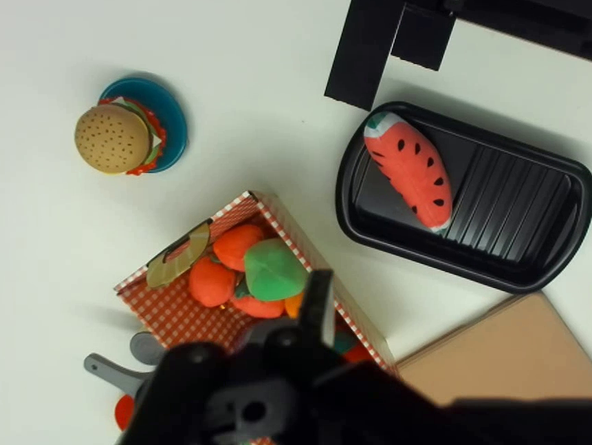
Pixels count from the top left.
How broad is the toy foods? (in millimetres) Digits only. 56
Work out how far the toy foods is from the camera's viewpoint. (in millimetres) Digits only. 483
